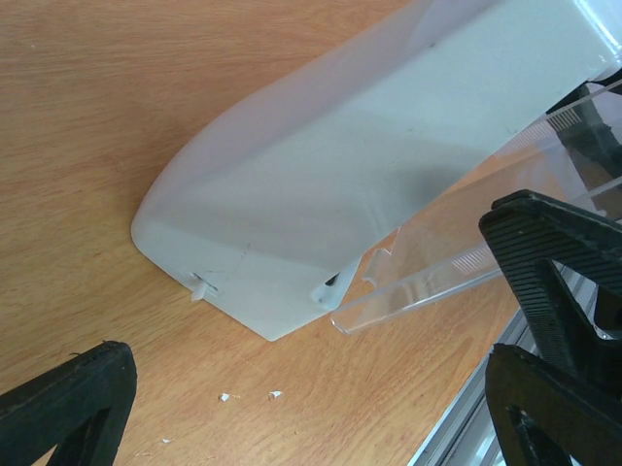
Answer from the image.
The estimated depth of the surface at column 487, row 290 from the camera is 37cm.
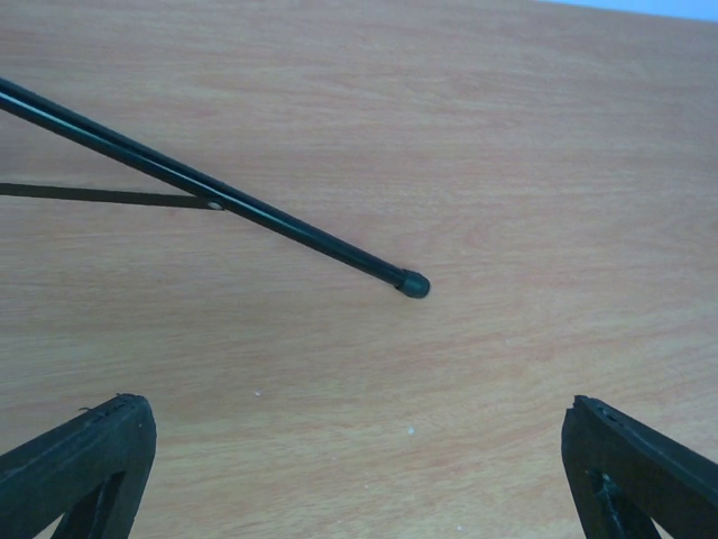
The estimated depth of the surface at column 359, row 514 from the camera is 25cm.
